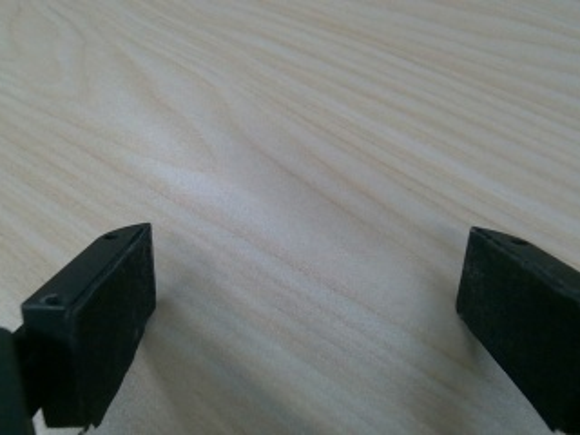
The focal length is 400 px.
> The surface at (x=160, y=214) or the surface at (x=579, y=82): which one is nearer the camera? Answer in a sentence.
That would be the surface at (x=160, y=214).
> Is the surface at (x=541, y=263) more remote from the camera than the surface at (x=417, y=153)?
no
> Check which of the surface at (x=410, y=229) and the surface at (x=38, y=51) is farther from the camera. Answer in a sentence.
That's the surface at (x=38, y=51).
> What is the distance between the camera and the surface at (x=261, y=124)? Tell me briefly.
Depth: 0.134 m.
